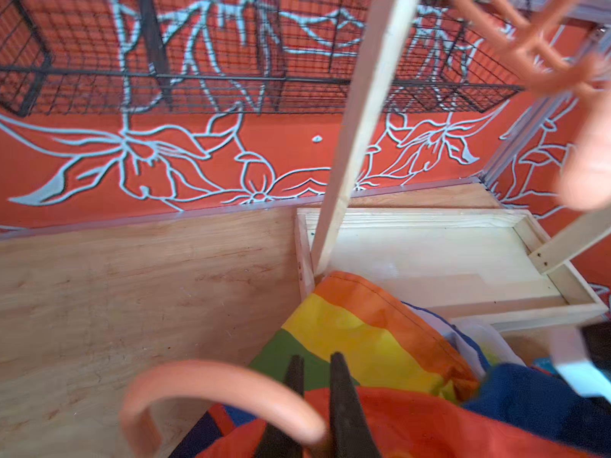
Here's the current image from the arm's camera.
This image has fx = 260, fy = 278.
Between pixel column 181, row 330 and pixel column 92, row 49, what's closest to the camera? pixel column 92, row 49
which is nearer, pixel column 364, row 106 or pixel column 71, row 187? pixel column 364, row 106
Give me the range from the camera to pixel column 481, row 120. 591 mm
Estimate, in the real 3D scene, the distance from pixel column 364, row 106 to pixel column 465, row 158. 618 mm
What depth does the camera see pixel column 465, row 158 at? 682 mm
